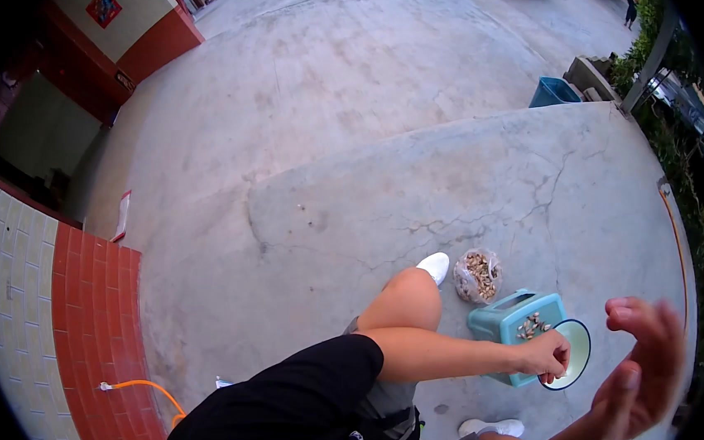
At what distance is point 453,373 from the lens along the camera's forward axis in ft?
1.005

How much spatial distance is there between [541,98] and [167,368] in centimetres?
292.7

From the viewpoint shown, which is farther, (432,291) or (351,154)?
(351,154)

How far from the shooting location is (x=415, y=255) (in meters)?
0.937

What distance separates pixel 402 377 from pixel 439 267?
58.0 cm

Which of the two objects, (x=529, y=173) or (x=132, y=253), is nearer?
(x=529, y=173)

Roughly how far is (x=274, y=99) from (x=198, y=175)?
85.9cm

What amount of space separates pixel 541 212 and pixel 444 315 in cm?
62.2

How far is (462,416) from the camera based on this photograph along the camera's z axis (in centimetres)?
68.0

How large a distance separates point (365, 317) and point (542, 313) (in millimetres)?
535

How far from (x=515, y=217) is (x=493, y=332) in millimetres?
532

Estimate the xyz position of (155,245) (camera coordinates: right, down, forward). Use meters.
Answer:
(-1.340, 0.164, 1.347)

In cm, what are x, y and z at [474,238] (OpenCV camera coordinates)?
(47.1, 6.8, 90.4)

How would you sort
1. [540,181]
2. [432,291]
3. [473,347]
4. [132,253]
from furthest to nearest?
[132,253] → [540,181] → [432,291] → [473,347]

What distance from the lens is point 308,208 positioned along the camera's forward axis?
1110 mm

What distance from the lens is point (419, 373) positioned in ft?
1.050

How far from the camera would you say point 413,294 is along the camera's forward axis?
1.287ft

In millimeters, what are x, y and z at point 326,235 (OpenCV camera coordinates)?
(-105, 64, 1046)

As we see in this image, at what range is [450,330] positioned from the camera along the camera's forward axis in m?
0.784

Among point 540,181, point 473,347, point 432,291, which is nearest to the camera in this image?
point 473,347

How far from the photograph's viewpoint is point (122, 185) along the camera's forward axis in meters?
1.798

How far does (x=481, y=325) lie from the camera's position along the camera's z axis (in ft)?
2.171
